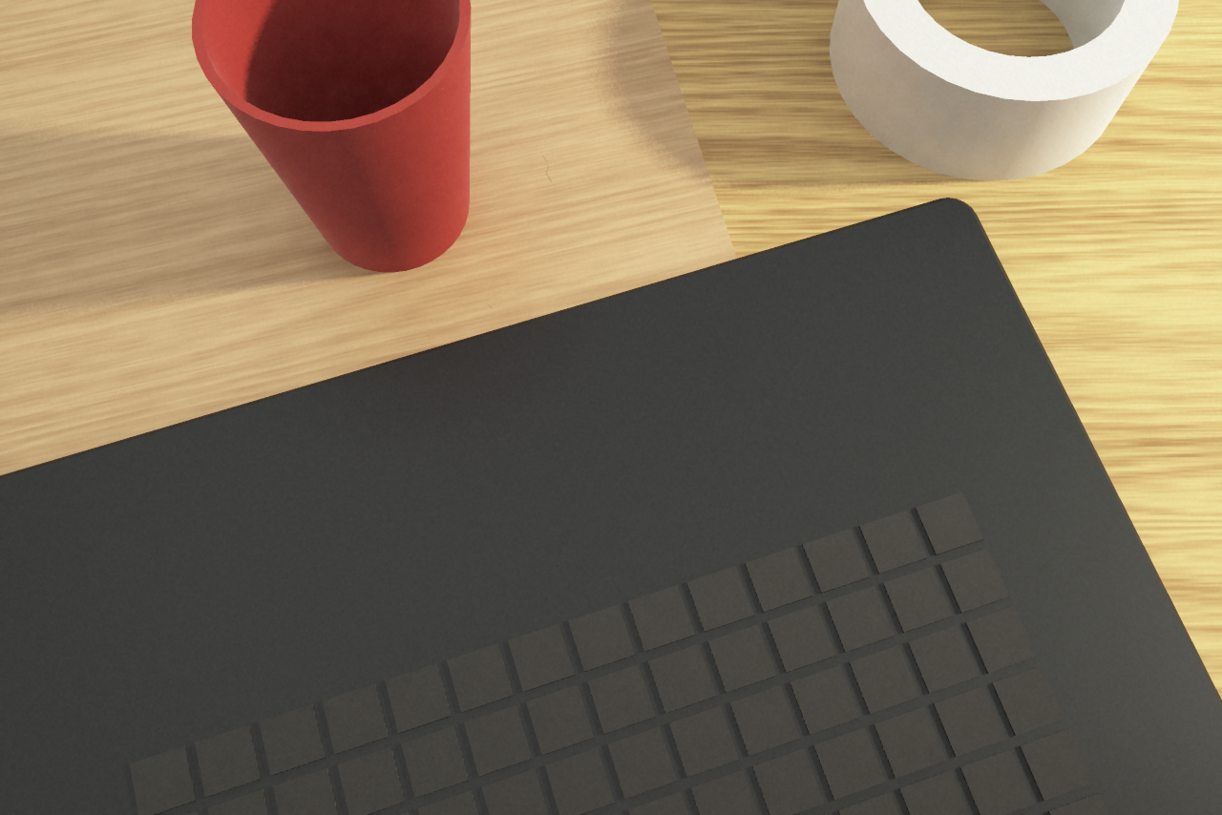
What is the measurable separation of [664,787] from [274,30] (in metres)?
0.26

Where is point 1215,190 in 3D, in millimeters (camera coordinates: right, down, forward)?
(219, -78, 430)

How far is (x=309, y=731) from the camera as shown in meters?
0.35

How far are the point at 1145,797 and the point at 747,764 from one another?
114 mm

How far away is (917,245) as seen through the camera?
40.7 centimetres

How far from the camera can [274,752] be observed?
34.5 centimetres

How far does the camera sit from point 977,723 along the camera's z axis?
0.35m

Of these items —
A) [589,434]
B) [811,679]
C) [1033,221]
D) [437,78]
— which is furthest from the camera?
[1033,221]

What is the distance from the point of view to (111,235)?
422mm

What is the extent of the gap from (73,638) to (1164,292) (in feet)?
1.23

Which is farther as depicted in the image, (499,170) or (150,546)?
(499,170)

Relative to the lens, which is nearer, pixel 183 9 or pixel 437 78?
pixel 437 78

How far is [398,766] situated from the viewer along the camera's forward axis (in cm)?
34.5

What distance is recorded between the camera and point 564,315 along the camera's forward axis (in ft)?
1.30

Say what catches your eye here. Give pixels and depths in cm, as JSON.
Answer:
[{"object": "cup", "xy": [350, 69], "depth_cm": 39.7}]

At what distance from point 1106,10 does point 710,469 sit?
0.22 m

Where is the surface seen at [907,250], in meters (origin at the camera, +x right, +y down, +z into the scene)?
(0.101, -0.054, 0.407)

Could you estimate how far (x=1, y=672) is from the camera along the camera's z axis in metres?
0.35
